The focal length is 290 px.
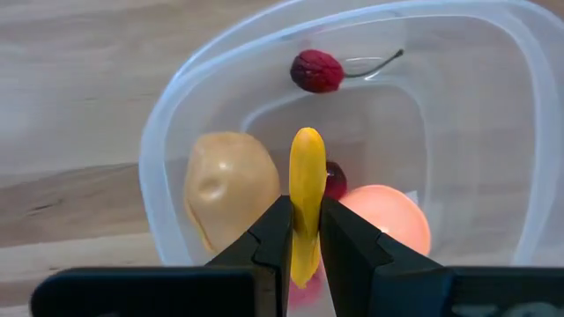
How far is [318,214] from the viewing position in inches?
3.99

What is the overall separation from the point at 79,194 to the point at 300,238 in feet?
0.43

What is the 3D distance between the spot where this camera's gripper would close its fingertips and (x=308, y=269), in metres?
0.02

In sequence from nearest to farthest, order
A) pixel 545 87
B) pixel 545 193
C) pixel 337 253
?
pixel 337 253 < pixel 545 87 < pixel 545 193

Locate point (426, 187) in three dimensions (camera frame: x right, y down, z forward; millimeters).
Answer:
(84, 16, 168)

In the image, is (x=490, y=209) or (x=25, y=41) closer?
(x=25, y=41)

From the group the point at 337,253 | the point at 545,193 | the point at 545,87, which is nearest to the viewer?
the point at 337,253

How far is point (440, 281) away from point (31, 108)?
0.595ft

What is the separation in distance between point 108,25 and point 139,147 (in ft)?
0.19

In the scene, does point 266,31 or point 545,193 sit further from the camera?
point 545,193

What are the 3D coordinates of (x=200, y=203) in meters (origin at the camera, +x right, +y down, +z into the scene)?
(-0.034, 0.017, 0.114)

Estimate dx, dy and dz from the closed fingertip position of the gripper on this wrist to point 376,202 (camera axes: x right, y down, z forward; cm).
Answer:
(3.2, 0.0, 2.1)

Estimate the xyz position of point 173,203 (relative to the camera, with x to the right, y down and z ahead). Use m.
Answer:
(-0.063, 0.024, 0.161)

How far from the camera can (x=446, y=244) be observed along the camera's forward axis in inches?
7.24

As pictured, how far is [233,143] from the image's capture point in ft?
0.39

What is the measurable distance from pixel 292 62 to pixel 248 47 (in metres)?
0.02

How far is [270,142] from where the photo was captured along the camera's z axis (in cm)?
15.2

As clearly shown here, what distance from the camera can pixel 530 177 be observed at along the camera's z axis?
0.17 m

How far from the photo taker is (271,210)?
9.1 cm

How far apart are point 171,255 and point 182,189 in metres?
0.05

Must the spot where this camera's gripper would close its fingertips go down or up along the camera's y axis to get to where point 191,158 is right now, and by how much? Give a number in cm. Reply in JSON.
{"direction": "up", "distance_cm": 2.0}

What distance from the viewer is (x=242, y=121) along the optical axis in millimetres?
147

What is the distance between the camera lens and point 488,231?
0.18 metres

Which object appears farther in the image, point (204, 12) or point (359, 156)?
point (359, 156)

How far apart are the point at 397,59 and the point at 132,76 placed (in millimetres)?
130

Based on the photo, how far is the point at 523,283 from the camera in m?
0.04

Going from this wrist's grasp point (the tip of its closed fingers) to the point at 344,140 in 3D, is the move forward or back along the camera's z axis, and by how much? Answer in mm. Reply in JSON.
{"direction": "forward", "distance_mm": 45}
